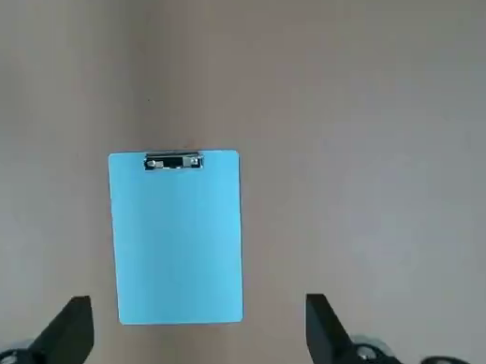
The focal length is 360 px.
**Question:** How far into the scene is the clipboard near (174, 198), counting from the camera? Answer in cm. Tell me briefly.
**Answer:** About 62.6 cm.

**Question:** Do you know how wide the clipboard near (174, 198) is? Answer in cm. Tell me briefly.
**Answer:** The clipboard near (174, 198): about 22.2 cm.

